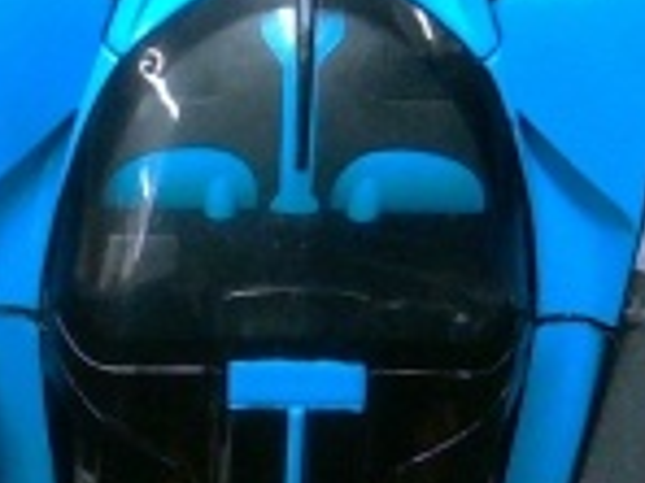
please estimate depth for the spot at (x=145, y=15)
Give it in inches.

About 2.8 in

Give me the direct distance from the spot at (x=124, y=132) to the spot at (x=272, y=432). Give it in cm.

About 2.7 cm

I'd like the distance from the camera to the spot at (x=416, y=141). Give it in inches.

About 2.9 in

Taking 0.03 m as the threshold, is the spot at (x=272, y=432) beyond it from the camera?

Yes

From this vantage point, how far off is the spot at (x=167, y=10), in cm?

About 7.2 cm

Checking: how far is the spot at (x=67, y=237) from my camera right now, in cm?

About 7.5 cm

